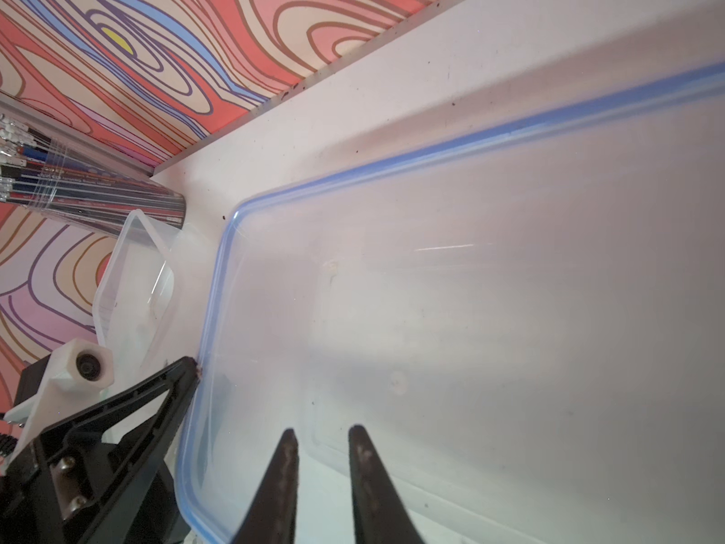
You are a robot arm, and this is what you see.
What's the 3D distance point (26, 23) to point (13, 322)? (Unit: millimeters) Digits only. 383
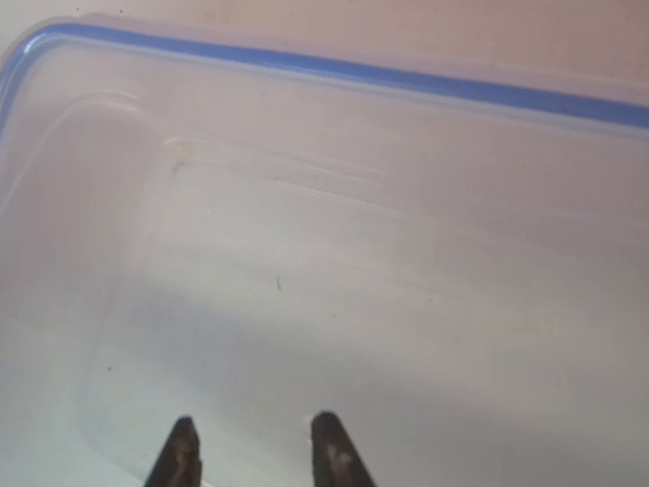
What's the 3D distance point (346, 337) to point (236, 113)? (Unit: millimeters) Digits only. 97
